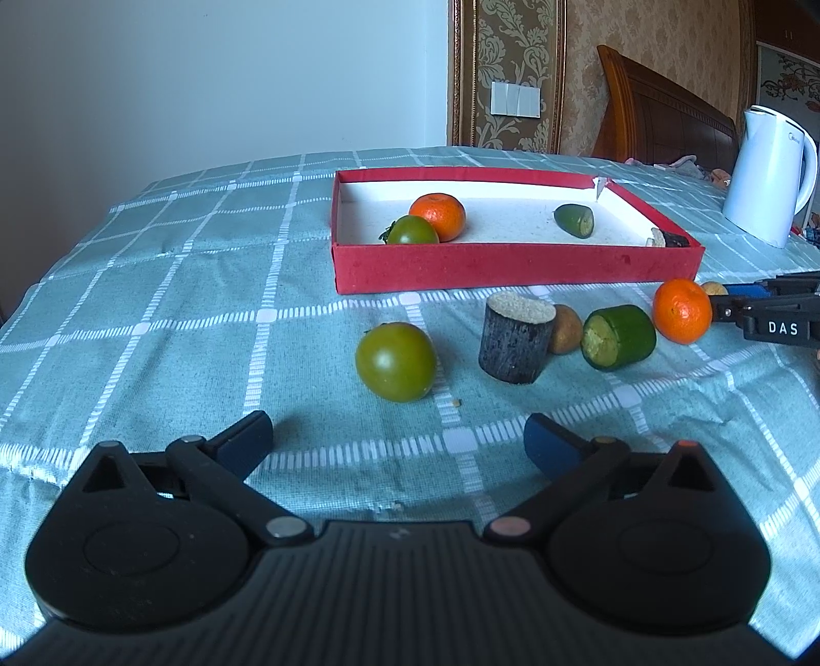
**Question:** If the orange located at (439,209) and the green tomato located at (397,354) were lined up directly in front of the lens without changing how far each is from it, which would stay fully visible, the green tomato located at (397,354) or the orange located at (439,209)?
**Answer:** the green tomato

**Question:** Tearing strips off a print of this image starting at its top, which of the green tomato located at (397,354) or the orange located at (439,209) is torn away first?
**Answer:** the orange

